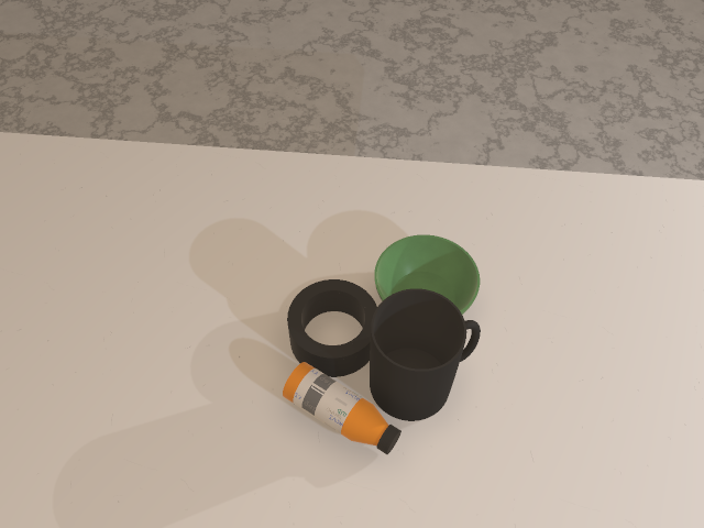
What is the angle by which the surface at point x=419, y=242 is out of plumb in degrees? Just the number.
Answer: 15
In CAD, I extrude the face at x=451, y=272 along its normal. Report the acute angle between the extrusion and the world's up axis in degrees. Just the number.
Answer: 57
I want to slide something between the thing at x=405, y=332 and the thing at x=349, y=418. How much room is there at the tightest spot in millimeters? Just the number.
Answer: 11
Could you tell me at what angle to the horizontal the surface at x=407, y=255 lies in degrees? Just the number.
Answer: 63
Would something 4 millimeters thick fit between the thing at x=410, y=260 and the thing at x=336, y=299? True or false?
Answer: True.
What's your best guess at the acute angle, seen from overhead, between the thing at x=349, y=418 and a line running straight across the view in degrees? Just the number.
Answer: 34
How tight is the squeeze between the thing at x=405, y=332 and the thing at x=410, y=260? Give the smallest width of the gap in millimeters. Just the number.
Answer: 6
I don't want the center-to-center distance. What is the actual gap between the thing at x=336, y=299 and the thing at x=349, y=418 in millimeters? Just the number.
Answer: 4
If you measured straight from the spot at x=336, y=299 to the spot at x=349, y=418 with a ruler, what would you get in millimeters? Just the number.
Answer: 165
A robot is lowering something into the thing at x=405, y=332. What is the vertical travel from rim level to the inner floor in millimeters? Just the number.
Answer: 125
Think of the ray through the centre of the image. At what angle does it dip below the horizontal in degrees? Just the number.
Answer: 54
